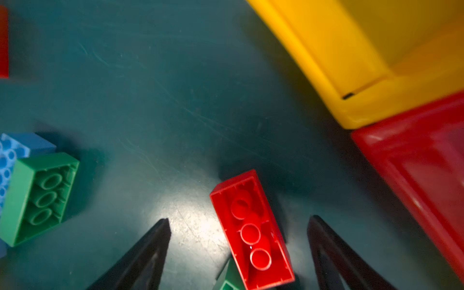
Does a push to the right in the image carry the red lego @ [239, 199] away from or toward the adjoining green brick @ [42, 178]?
away from

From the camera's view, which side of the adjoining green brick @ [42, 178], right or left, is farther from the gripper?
left

